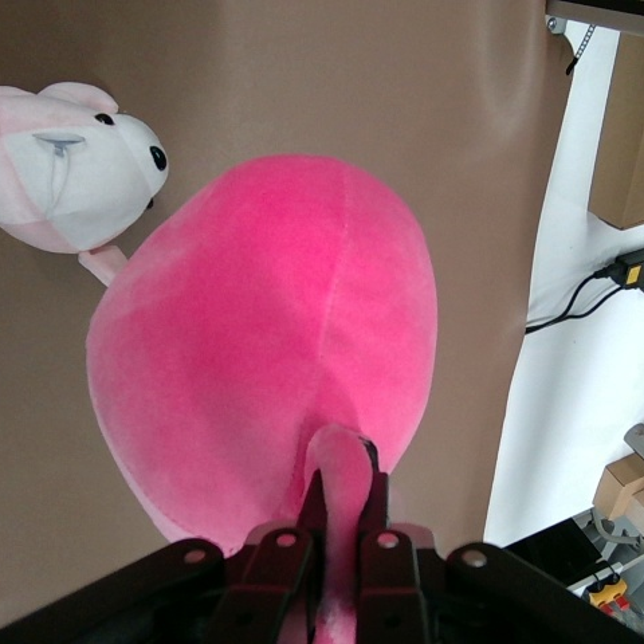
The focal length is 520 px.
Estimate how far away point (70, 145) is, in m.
0.31
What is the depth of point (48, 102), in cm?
32.1
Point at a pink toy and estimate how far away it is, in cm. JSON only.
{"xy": [262, 336], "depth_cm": 18.3}
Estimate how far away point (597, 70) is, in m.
0.62
